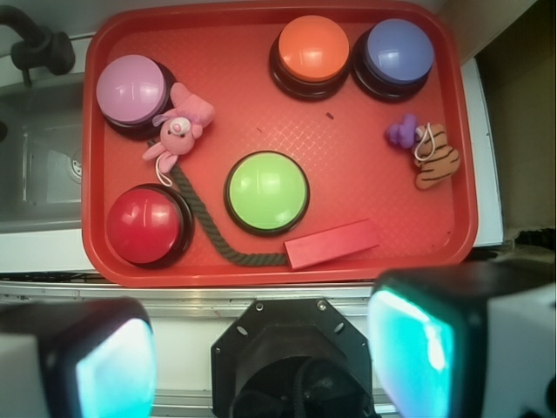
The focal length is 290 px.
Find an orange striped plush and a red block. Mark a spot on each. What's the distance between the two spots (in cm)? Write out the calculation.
Orange striped plush: at (435, 156), depth ~ 27.8 cm
Red block: at (332, 245), depth ~ 28.5 cm
Gap across the image ~ 13.6 cm
Depth gap = 28.5 - 27.8 = 0.7 cm
Total distance = sqrt(gap across the image**2 + depth gap**2) = sqrt(13.6**2 + 0.7**2) = 13.6 cm
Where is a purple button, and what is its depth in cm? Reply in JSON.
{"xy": [399, 52], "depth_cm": 28.3}
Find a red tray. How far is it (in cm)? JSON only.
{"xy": [95, 156], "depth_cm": 29.4}
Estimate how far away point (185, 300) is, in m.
0.29
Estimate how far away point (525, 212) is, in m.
0.29
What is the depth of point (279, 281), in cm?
28.9
